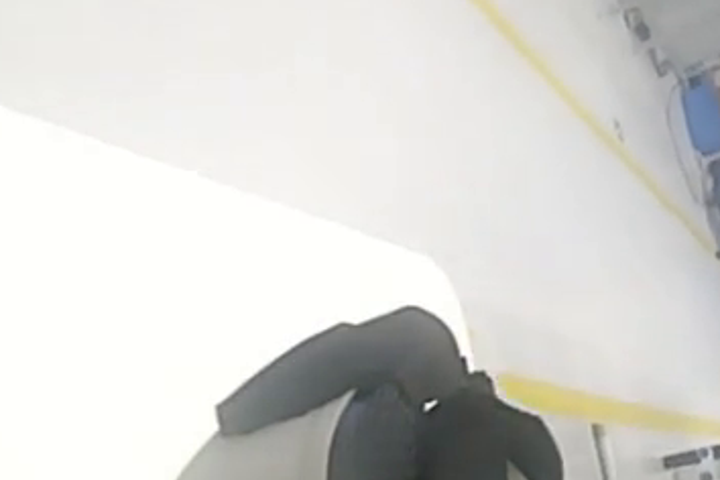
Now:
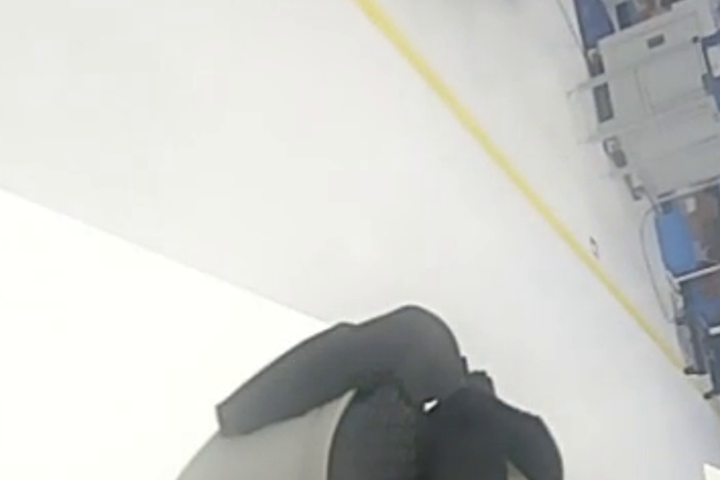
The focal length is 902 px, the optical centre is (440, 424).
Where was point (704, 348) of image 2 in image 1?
out of view
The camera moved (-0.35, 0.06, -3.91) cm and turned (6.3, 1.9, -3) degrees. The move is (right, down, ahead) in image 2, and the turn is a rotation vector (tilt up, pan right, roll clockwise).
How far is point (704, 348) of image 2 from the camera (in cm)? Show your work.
Match in image 1: out of view, so can't triangulate
Depth ≈ 668.2 cm
